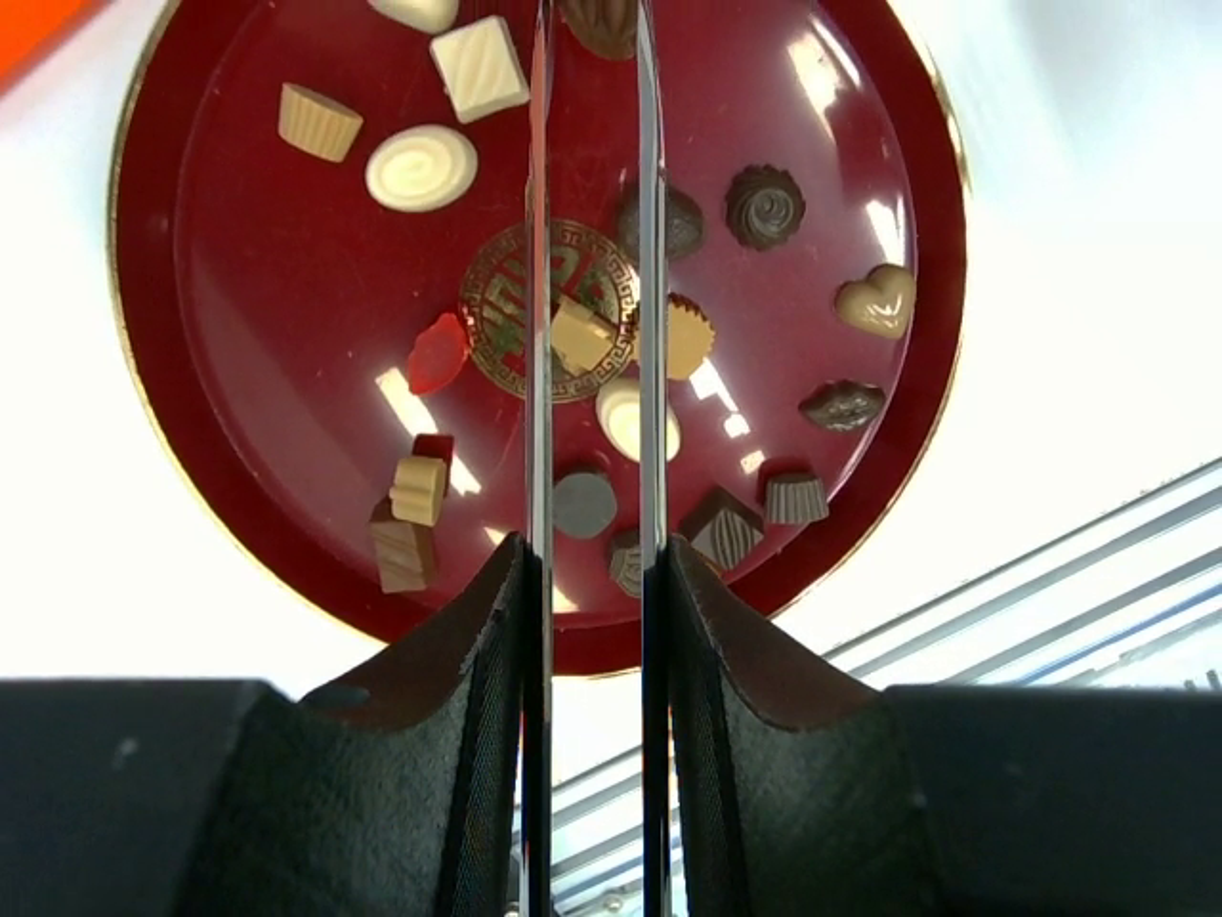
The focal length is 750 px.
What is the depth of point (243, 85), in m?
0.254
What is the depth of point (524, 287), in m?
0.282
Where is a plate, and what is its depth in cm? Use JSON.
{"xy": [277, 297], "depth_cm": 28.1}
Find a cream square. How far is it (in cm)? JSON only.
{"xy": [472, 56], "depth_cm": 24.0}
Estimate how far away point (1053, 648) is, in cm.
35.1
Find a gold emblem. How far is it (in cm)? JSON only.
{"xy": [592, 272], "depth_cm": 27.9}
